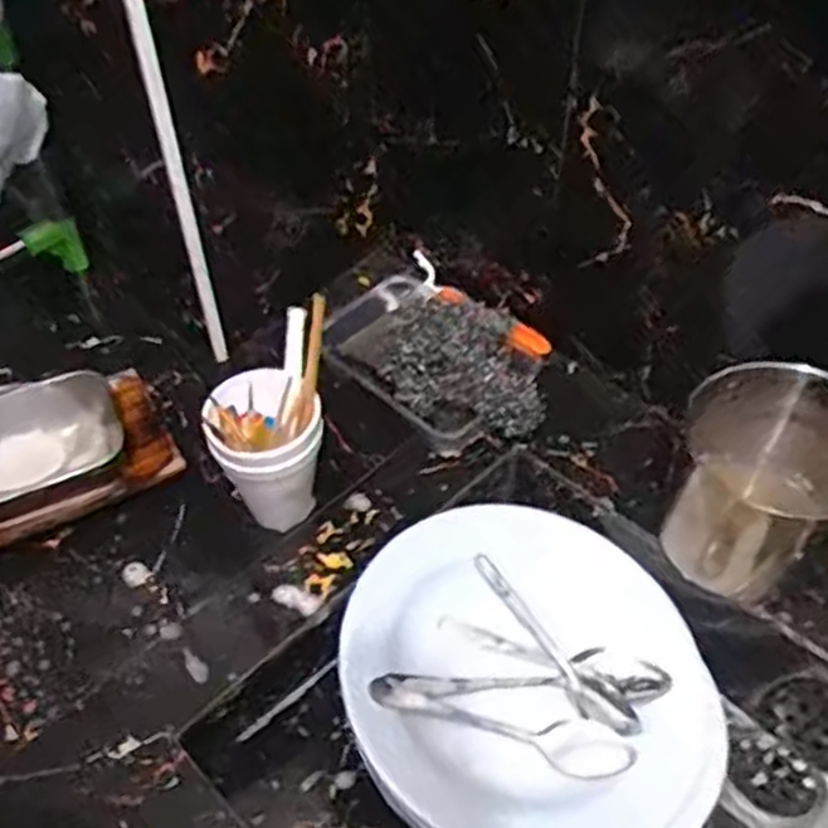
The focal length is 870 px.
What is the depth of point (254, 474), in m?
0.59
